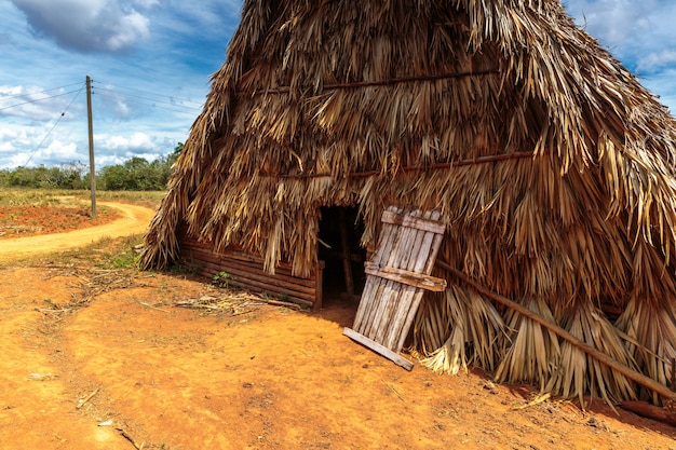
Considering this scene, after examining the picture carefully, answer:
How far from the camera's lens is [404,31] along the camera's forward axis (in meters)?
4.84

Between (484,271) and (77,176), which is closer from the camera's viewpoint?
(484,271)

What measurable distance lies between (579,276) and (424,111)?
2408 mm

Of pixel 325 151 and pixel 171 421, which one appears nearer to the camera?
pixel 171 421

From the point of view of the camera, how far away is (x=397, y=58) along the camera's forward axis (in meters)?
4.90

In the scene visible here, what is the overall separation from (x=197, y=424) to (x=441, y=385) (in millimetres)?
2231

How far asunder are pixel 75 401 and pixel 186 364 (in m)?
1.00

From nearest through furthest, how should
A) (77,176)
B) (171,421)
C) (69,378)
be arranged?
(171,421) → (69,378) → (77,176)

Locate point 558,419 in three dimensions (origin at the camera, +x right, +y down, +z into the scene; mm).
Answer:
(1874, 1650, 3330)

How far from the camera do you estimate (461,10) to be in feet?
14.9

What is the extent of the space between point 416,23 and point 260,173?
295cm

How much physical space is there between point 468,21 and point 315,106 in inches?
83.3

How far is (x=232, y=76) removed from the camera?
6.36 metres

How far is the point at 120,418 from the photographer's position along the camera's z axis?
9.97 feet

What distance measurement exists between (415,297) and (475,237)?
94 cm

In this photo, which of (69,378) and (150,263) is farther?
(150,263)

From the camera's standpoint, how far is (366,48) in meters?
5.07

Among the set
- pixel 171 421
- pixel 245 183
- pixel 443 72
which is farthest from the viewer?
pixel 245 183

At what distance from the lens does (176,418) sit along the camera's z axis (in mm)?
3061

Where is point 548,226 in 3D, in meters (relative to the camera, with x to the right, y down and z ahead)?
(2.10, 0.01, 3.93)

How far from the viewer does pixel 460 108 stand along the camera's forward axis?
4.46 m

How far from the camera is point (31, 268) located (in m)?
6.86

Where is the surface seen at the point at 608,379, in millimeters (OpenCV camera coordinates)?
(2541, 1451, 3686)
